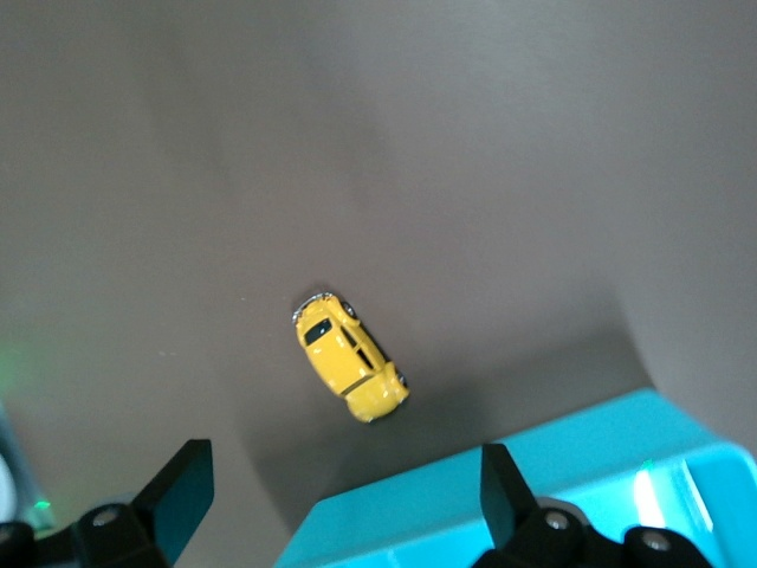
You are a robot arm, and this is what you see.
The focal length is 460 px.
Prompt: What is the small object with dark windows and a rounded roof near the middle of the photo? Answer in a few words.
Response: a toy car

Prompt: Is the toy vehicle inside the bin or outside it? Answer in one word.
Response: Outside

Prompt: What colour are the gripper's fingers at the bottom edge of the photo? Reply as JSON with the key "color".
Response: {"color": "black"}

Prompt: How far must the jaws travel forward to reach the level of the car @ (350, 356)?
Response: 0.178 meters

